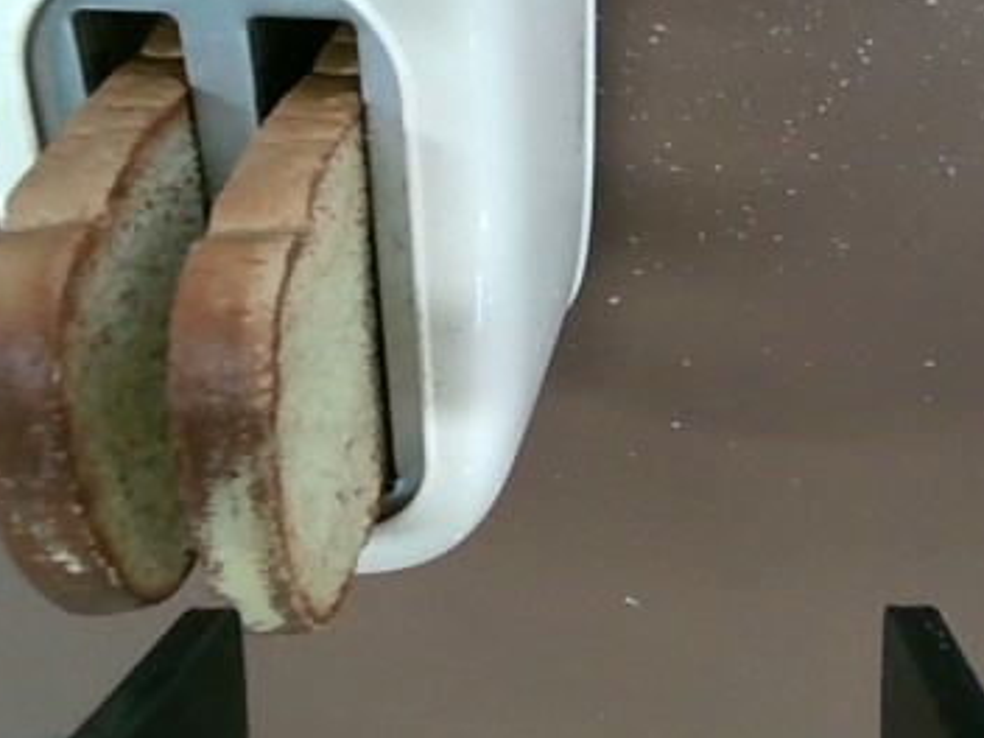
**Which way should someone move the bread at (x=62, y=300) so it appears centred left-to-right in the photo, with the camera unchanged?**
right

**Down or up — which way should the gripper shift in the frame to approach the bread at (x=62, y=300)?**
up

